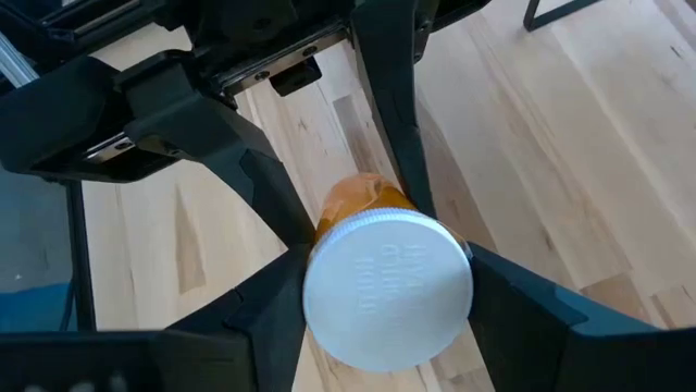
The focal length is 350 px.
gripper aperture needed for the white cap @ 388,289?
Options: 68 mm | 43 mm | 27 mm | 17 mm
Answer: 43 mm
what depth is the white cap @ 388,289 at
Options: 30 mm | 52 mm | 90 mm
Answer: 90 mm
